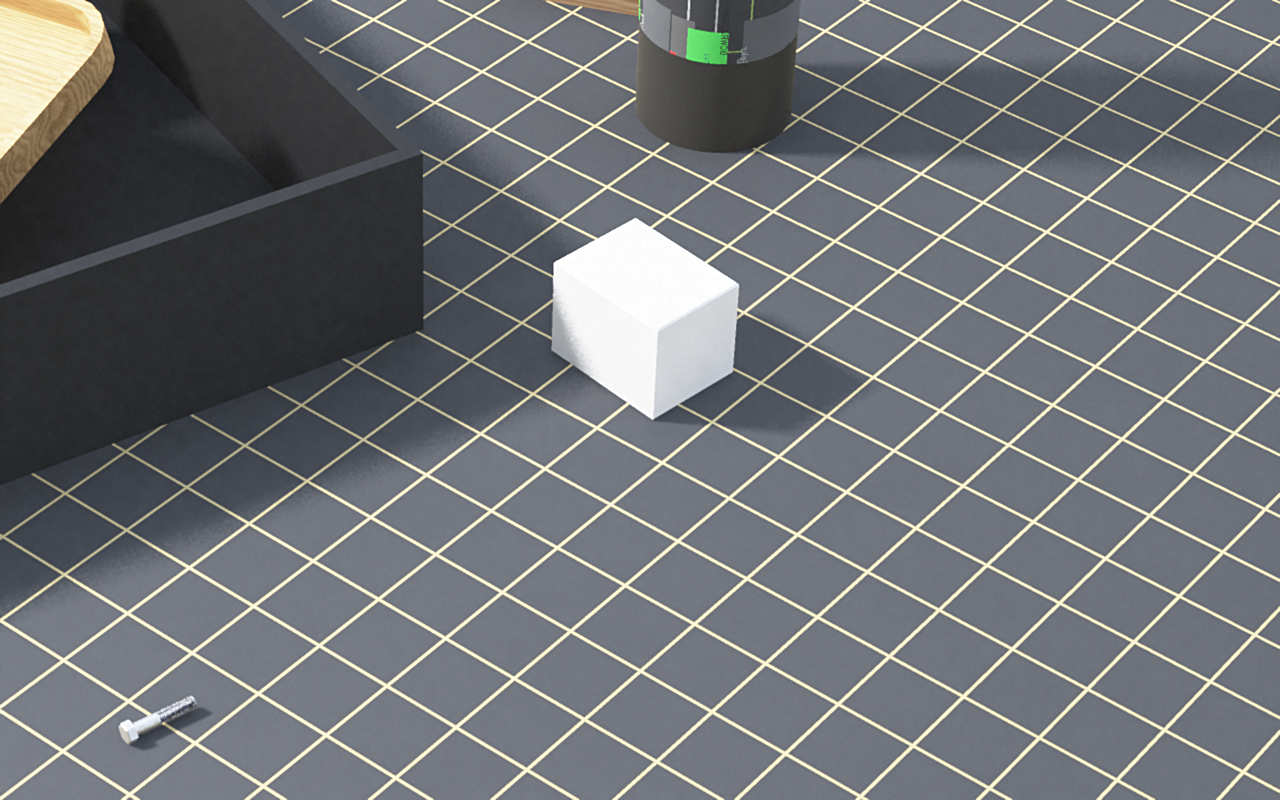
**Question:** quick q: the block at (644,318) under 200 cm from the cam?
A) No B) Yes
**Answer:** B

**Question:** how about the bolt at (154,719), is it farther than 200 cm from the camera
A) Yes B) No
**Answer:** B

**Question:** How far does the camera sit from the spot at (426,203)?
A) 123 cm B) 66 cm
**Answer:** A

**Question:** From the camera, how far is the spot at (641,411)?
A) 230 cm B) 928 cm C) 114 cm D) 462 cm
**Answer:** C

